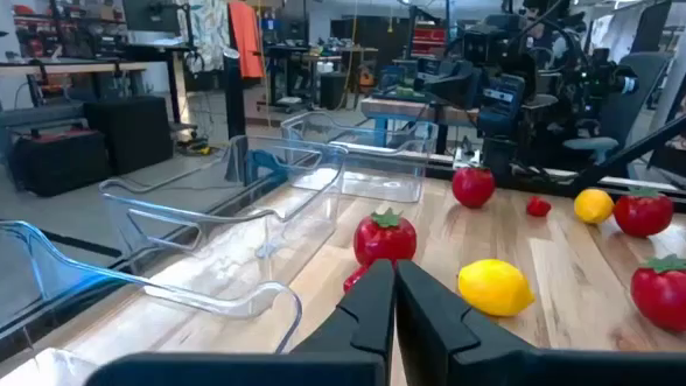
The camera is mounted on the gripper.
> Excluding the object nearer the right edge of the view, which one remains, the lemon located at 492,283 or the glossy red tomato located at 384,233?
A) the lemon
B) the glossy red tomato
B) the glossy red tomato
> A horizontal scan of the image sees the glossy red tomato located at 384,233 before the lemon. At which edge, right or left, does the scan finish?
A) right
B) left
A) right
